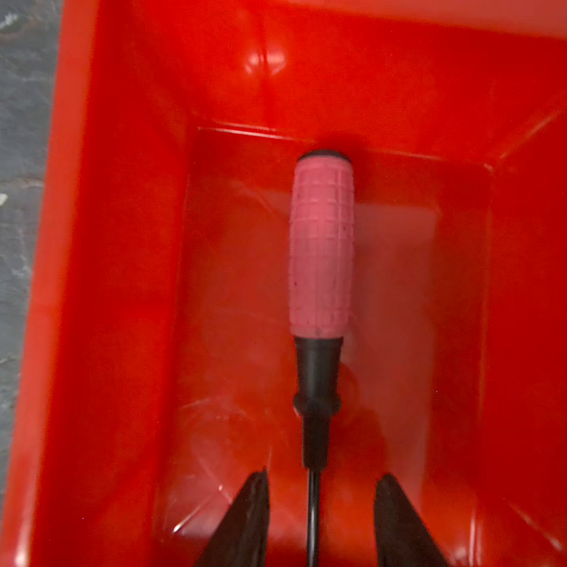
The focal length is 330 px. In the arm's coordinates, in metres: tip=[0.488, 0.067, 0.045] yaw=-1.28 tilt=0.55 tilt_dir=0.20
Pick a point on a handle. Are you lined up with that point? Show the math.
Handle: pixel (321, 201)
Going straight down, the gripper lands at: (318, 472)
Error right in the image: about 0.001 m
Error up in the image: about 0.079 m
Image right, in the arm's axes = (cos(yaw), sin(yaw)) = (cos(-1.28), sin(-1.28)) = (0.287, -0.958)
Image up, in the arm's axes = (-sin(yaw), cos(yaw)) = (0.958, 0.287)
Move = error right * image right + error up * image up = 0.001 * (0.287, -0.958) + 0.079 * (0.958, 0.287) = (0.076, 0.022) m
Target = tip + move = (0.488, 0.067) + (0.076, 0.022) = (0.564, 0.089) m
Distance to move = sqrt(0.076^2 + 0.022^2) = 0.079 m
Lined up (within 0.02 m)? 0.079 >= 0.02, so no
